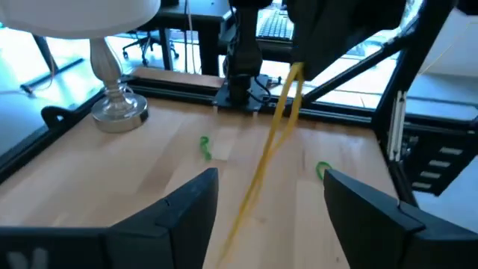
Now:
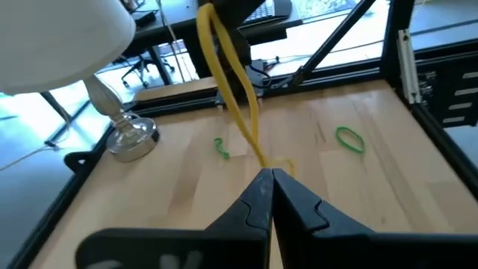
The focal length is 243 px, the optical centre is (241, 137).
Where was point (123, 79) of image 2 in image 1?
[124, 49]
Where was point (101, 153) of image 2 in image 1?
[83, 116]
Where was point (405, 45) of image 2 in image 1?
[399, 106]
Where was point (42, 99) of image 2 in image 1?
[33, 42]
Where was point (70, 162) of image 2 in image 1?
[47, 115]
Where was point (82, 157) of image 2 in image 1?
[62, 114]
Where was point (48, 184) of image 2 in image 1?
[9, 130]
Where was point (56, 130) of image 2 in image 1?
[37, 77]
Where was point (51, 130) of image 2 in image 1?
[32, 75]
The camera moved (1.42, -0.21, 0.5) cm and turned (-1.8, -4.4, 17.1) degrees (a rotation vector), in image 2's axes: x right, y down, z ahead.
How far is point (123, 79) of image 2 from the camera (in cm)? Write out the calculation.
Match in image 1: (124, 49)
Lens distortion: small
Without the rotation = (124, 49) rotated by (1.8, 4.4, -17.1) degrees = (124, 79)
Parallax in x = 124 - 123 = 1 px, too small to triangulate
Estimated depth ≈ 328.3 cm
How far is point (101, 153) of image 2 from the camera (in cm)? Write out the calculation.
Match in image 1: (83, 116)
Lens distortion: small
Without the rotation = (83, 116) rotated by (1.8, 4.4, -17.1) degrees = (108, 152)
Parallax in x = 108 - 101 = 7 px, too small to triangulate
Estimated depth ≈ 62.4 cm
